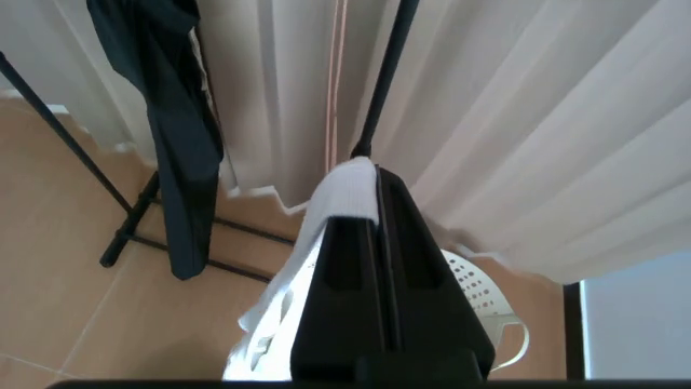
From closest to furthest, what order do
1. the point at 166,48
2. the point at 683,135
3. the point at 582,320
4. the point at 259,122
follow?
the point at 166,48, the point at 683,135, the point at 259,122, the point at 582,320

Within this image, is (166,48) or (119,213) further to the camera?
(119,213)

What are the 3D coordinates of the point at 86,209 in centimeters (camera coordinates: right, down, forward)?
(-96.3, 4.9, 128.8)

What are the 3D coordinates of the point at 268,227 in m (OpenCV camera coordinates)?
(-0.293, 0.122, 1.349)

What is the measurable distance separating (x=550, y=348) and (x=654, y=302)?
0.41m

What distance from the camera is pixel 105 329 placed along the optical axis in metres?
1.11

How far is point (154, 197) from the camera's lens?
53.03 inches

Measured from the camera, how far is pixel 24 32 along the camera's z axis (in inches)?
38.51

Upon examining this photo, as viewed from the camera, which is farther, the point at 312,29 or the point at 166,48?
the point at 312,29

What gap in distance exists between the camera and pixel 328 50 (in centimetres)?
74.7

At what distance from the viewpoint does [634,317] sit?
1.07 meters

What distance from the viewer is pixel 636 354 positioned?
40.84 inches

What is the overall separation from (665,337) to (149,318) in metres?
1.55

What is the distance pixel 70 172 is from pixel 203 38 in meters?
0.99

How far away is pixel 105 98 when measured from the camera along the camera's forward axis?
1.16m

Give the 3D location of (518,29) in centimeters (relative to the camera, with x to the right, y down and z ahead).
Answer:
(30.3, -28.9, 59.9)

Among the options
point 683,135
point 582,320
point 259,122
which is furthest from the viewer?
point 582,320

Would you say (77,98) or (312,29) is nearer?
(312,29)

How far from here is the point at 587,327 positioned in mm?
1246

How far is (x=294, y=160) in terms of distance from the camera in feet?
3.71

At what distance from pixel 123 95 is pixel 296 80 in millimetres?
629

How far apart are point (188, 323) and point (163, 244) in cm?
30.6

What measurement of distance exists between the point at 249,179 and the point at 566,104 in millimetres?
1030
